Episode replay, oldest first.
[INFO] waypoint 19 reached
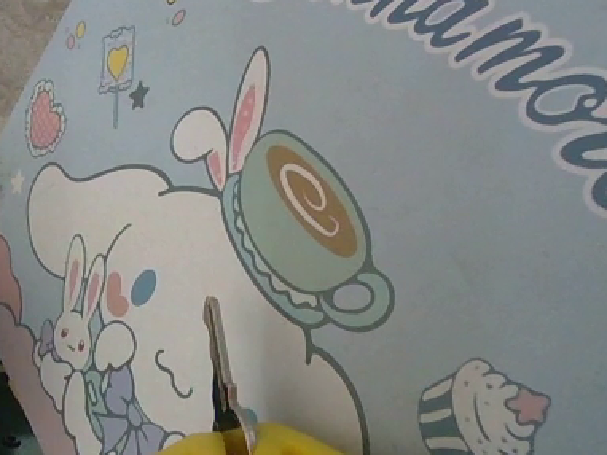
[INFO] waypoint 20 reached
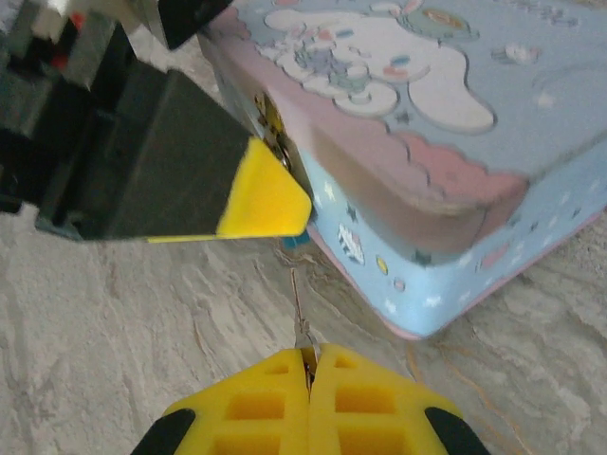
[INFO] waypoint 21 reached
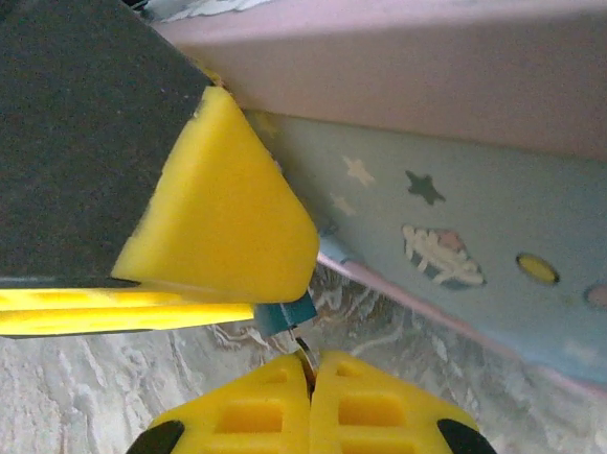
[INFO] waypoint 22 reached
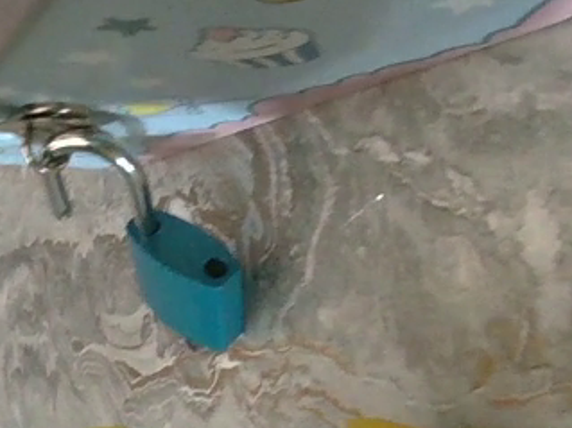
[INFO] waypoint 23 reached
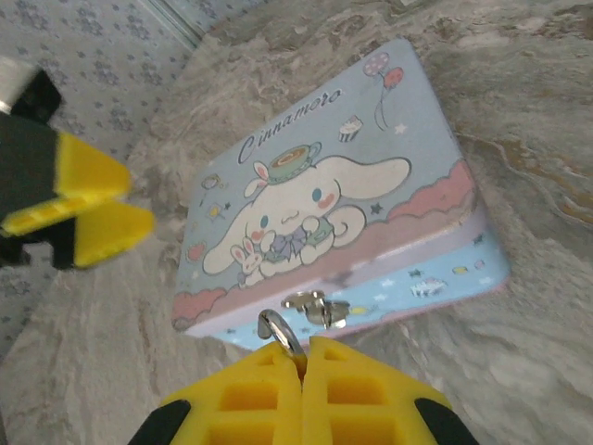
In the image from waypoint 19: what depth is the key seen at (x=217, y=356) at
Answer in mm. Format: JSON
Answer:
{"value_mm": 96}
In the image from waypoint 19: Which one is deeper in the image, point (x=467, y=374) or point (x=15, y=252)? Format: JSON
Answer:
{"value": "point (x=15, y=252)"}
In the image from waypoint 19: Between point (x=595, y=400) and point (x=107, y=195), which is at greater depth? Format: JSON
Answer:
{"value": "point (x=107, y=195)"}
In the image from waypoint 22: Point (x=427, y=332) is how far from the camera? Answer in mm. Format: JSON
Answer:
{"value_mm": 104}
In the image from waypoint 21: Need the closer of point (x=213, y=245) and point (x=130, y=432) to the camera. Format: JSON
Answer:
{"value": "point (x=213, y=245)"}
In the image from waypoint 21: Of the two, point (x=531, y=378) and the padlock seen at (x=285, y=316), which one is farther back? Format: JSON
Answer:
{"value": "point (x=531, y=378)"}
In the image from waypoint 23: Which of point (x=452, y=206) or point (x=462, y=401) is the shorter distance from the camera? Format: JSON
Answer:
{"value": "point (x=452, y=206)"}
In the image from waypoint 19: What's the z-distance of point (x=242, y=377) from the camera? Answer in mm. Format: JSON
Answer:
{"value_mm": 103}
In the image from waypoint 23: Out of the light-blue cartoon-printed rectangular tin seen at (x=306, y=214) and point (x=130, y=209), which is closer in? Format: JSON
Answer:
{"value": "light-blue cartoon-printed rectangular tin seen at (x=306, y=214)"}
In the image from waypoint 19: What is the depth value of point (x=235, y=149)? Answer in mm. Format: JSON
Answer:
{"value_mm": 111}
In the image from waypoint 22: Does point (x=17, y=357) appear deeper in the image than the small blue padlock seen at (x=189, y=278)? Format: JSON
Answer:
{"value": true}
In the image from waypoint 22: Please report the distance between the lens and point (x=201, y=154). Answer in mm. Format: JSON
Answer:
{"value_mm": 167}
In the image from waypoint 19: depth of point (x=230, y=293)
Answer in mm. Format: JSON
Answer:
{"value_mm": 107}
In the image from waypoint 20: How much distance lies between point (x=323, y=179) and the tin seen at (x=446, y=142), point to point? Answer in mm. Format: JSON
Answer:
{"value_mm": 42}
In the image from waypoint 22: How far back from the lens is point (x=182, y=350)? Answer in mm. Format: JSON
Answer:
{"value_mm": 174}
